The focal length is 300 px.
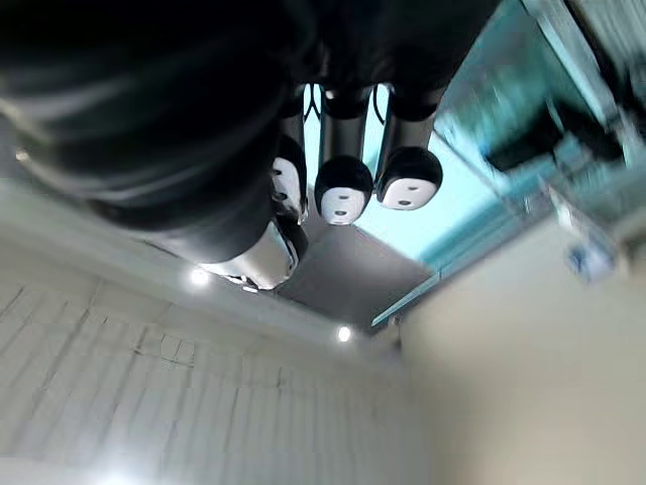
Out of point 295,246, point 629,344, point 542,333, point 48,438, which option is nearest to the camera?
point 295,246

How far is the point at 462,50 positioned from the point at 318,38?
0.039 m

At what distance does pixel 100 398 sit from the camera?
53.76 inches

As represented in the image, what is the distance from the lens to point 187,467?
1.390m

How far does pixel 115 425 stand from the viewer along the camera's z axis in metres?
1.337

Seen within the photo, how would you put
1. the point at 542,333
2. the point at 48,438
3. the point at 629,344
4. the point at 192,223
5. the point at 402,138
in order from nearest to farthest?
the point at 192,223, the point at 402,138, the point at 48,438, the point at 629,344, the point at 542,333

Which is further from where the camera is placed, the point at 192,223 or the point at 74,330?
the point at 74,330

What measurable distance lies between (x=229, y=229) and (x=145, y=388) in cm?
175.1

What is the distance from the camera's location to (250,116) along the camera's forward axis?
2.43 inches

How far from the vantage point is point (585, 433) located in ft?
4.680

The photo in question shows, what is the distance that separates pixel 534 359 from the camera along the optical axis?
1735 mm

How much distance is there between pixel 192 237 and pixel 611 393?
2.073 metres

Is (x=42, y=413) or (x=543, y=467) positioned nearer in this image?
(x=42, y=413)

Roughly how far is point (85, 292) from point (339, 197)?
1.922 metres

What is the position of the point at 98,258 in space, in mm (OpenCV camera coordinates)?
(-1236, 21, 1743)

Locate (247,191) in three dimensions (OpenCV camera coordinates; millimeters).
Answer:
(-17, -16, 75)

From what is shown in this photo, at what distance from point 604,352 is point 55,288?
2.772 meters

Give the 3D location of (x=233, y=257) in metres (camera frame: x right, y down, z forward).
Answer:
(-0.027, 0.001, 0.100)

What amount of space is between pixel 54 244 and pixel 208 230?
6.883 ft

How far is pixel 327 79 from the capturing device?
7.9 cm

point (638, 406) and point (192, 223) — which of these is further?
point (638, 406)

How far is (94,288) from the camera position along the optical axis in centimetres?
163.7

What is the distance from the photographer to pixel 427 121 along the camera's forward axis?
0.350 feet
